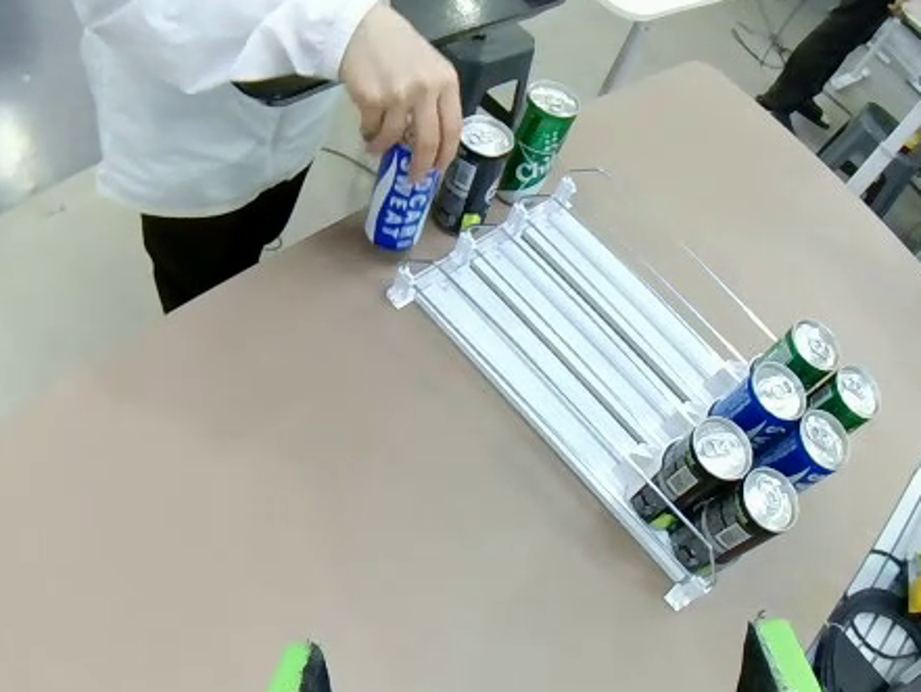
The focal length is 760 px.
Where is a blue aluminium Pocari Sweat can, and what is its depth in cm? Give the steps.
Location: (399, 208)
Opposite edges: (375, 191), (427, 208)
Span in the image = sqrt((427 - 375)^2 + (208 - 191)^2) = 55 px
Physical span ≈ 4.7 cm
Distance = focal length * physical span / span in the image = 760 * 4.7 / 55 = 64.9 cm
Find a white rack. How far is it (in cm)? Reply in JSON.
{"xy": [594, 346], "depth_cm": 70.6}
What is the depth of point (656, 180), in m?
0.848
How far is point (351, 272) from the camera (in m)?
0.672
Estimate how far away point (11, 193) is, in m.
1.601
